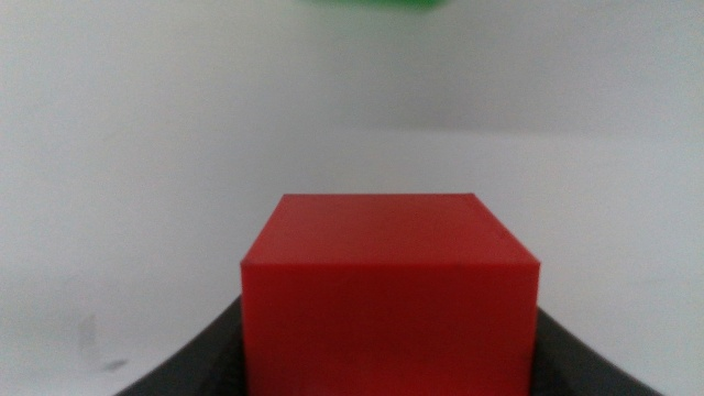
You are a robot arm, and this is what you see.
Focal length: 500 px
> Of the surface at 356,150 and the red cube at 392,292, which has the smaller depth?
the red cube at 392,292
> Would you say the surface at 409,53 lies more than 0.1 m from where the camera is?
yep
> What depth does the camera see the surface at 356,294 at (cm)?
9.2 cm
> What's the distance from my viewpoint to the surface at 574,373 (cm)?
8.0 cm
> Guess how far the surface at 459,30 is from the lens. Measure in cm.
18.5 cm
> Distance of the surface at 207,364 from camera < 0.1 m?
yep
